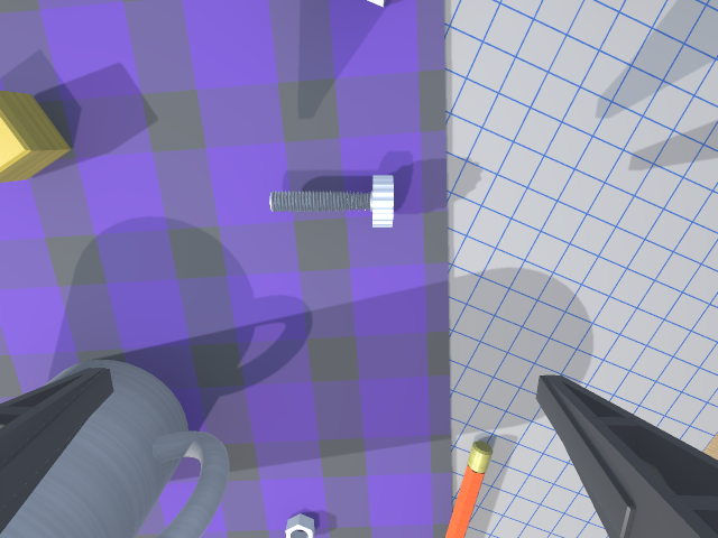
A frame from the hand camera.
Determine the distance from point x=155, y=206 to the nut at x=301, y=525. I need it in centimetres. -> 16.1 cm
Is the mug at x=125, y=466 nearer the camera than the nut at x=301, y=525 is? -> yes
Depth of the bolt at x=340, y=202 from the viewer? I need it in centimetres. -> 16.2 cm
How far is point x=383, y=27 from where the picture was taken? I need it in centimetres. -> 15.7 cm
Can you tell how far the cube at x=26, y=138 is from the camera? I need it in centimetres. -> 15.1 cm
